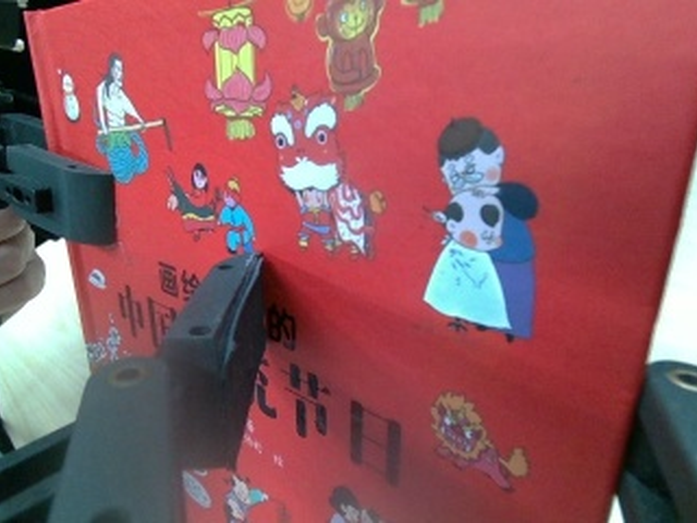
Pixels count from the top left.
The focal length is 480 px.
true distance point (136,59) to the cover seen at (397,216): 8.2 centimeters
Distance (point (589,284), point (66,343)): 43.2 centimeters
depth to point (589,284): 6.7 centimeters
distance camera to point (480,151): 7.1 centimeters
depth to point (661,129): 5.8 centimeters
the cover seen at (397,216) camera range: 8.2 centimeters
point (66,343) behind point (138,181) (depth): 25.9 centimeters
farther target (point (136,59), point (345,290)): Point (136,59)
